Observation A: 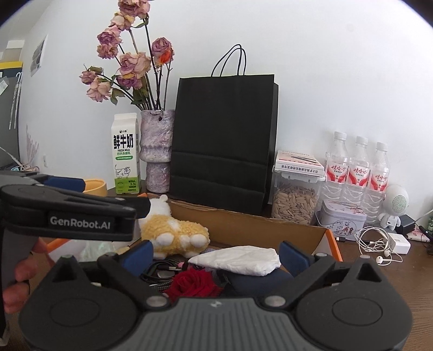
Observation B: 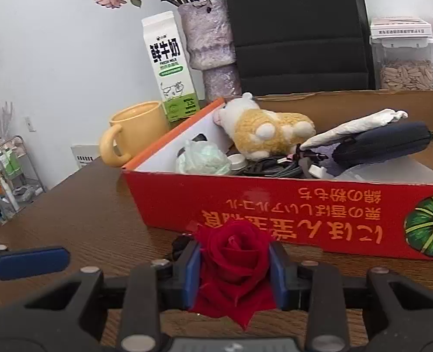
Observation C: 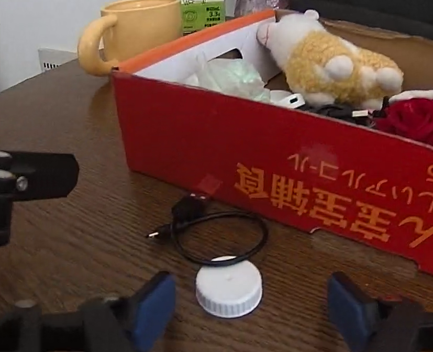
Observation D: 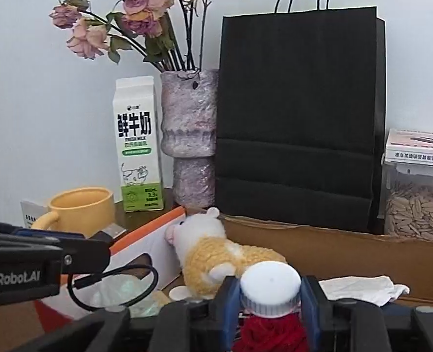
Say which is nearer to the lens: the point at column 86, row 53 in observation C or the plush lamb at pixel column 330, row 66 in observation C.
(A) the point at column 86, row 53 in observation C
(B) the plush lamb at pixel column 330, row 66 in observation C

(B) the plush lamb at pixel column 330, row 66 in observation C

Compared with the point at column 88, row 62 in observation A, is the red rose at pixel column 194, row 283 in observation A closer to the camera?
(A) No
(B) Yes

(B) Yes

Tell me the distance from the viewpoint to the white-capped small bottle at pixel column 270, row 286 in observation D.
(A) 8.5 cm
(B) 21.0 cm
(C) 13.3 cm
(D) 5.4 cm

(C) 13.3 cm

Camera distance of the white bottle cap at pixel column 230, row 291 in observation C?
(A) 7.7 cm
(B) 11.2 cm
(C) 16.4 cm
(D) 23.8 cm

(C) 16.4 cm

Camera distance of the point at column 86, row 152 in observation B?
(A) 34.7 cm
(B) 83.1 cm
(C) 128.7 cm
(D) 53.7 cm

(C) 128.7 cm

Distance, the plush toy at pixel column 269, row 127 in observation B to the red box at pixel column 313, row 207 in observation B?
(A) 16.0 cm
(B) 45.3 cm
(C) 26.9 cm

(A) 16.0 cm

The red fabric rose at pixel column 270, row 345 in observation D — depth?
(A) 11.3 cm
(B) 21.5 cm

(B) 21.5 cm

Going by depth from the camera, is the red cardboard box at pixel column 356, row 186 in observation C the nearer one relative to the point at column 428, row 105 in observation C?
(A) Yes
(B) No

(A) Yes

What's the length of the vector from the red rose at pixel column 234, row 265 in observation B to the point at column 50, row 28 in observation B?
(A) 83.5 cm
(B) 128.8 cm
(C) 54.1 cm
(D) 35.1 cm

(B) 128.8 cm

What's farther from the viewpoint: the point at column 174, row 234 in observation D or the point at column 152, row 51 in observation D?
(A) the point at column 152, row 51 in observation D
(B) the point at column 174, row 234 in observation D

(A) the point at column 152, row 51 in observation D

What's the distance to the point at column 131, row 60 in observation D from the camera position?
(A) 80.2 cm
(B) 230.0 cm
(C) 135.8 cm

(A) 80.2 cm

